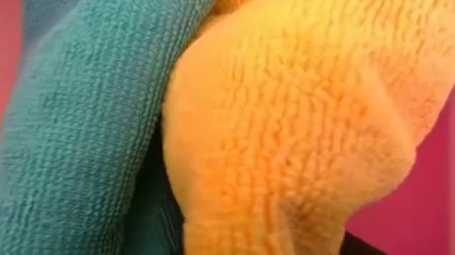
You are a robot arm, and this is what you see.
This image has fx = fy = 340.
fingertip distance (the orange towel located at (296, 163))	4.5cm.
